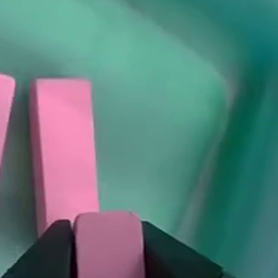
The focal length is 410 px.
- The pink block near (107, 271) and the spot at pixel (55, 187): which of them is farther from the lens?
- the spot at pixel (55, 187)
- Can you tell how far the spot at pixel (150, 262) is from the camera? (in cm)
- 8.7 cm
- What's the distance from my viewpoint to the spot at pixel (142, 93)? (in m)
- 0.210 m
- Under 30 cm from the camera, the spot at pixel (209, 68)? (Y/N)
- Y
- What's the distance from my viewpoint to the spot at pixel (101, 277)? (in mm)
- 87 mm
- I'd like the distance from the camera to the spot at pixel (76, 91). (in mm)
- 177 mm
